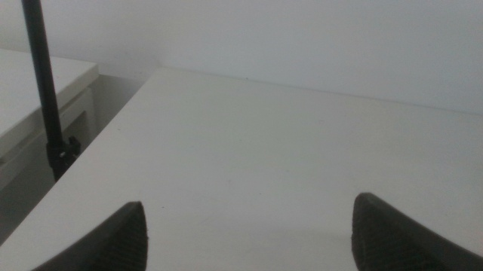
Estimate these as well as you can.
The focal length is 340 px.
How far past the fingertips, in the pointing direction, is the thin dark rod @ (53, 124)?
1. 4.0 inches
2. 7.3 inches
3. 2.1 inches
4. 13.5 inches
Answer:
4
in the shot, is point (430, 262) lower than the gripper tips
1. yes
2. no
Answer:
1
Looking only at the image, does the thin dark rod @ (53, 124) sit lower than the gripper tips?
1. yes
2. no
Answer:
2
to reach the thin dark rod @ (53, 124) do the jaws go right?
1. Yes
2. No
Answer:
2
